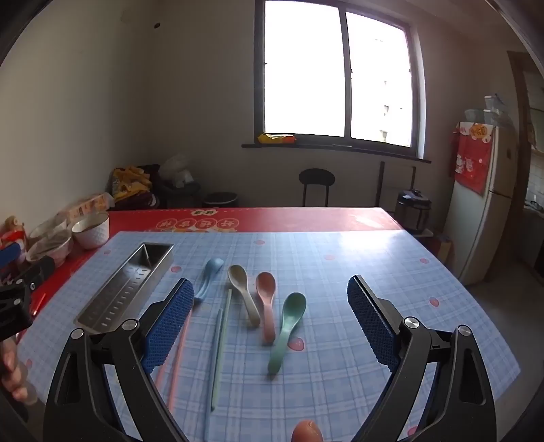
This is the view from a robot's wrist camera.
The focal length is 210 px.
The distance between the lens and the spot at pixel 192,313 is 12.6 inches.
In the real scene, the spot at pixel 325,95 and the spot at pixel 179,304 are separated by 65.7 inches, point to point.
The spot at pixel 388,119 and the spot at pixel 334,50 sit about 28.4 inches from each other.
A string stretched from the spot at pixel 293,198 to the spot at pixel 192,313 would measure 49.8 inches.
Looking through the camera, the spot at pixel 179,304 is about 3.6 inches away.
